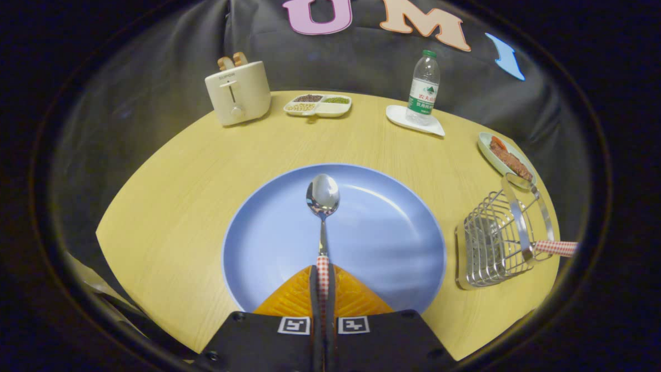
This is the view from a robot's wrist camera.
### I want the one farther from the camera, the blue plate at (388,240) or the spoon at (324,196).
That's the spoon.

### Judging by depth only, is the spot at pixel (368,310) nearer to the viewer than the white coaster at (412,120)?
Yes.

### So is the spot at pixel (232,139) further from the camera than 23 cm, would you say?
Yes.

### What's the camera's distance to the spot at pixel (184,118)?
I'd say 59.3 cm.

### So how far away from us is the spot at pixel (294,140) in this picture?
It's roughly 32.1 cm from the lens.

